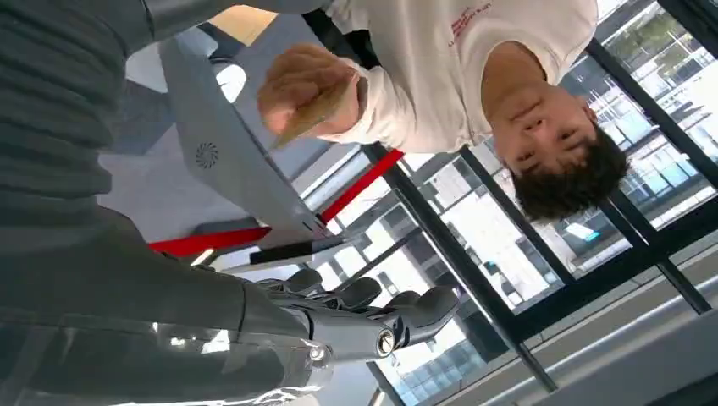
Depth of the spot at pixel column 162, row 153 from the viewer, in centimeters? About 193.1 cm.
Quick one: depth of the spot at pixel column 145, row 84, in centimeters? About 143.4 cm.
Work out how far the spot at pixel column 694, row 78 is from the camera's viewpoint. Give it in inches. About 107.0 in.
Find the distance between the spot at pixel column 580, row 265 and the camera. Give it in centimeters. About 303.7 cm.
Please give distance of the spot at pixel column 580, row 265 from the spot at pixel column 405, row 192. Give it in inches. About 62.8 in.
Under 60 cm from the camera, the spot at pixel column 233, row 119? No.
